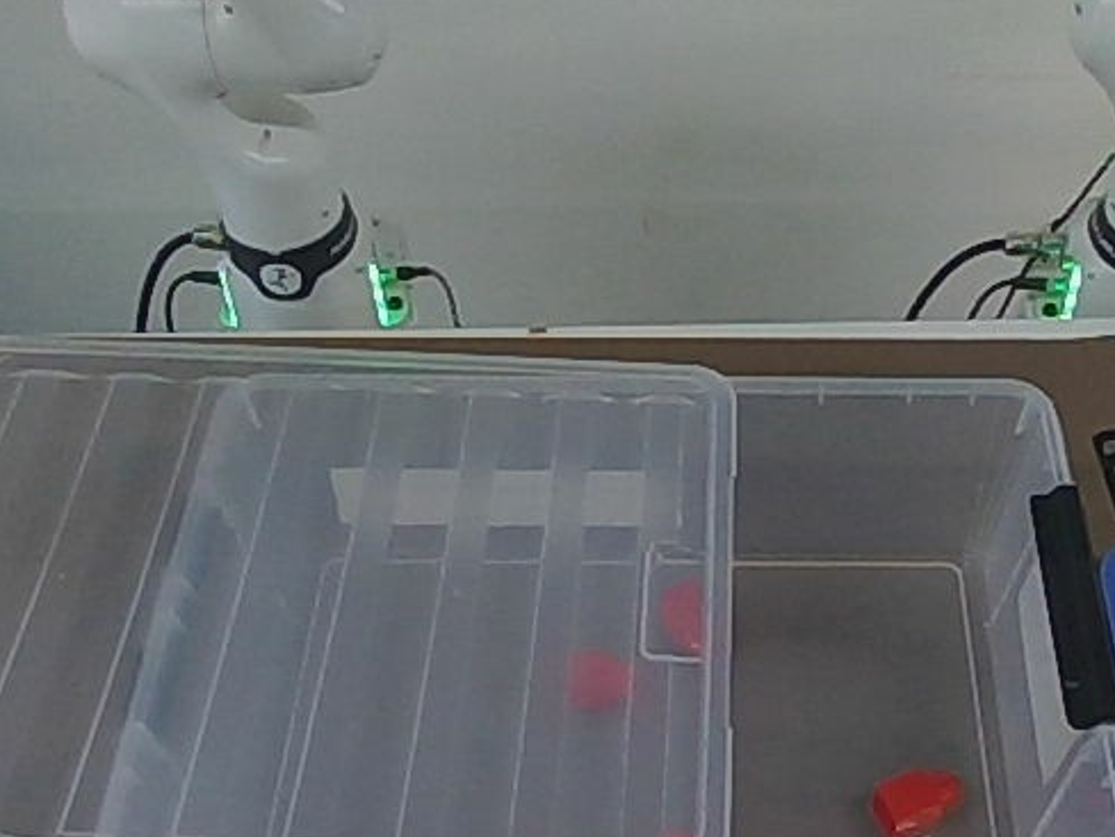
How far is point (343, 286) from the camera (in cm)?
132.2
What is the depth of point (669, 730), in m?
0.81
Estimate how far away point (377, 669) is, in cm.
83.2
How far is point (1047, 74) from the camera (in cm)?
175.9
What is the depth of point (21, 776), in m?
0.78
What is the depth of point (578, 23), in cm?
167.7
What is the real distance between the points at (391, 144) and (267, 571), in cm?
111.0
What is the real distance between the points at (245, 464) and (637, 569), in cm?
27.6
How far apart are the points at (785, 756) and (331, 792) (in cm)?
34.1
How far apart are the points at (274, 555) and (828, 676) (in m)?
0.41
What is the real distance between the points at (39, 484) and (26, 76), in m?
1.05
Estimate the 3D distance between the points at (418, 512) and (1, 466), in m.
0.27
